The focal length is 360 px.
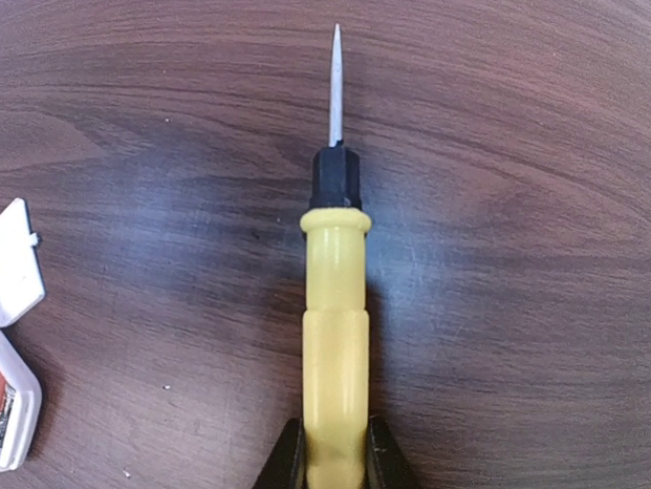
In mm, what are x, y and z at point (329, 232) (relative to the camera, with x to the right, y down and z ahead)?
(1, -3, 87)

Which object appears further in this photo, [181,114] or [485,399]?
[181,114]

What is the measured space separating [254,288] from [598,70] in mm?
165

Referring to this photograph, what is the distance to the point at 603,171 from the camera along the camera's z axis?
103 millimetres

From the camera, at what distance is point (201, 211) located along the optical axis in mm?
110

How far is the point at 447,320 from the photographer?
3.90 inches

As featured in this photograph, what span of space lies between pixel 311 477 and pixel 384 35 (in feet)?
0.462

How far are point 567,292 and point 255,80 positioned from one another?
130mm

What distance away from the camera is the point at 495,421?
0.092 m

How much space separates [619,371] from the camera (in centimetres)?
9.0

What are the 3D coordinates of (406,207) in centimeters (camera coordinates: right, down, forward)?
(2.4, -1.1, 10.6)

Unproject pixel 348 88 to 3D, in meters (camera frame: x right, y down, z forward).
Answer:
(0.008, -0.053, 0.114)

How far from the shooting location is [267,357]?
0.101 meters

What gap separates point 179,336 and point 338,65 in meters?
0.104

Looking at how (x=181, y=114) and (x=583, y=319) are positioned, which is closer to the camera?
(x=583, y=319)

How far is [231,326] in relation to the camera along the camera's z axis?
4.06 inches

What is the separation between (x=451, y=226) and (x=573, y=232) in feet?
0.150

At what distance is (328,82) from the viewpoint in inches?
4.53

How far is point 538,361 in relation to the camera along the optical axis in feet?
0.309

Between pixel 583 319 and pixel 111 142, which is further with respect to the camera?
pixel 111 142

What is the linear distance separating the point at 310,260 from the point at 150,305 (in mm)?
59
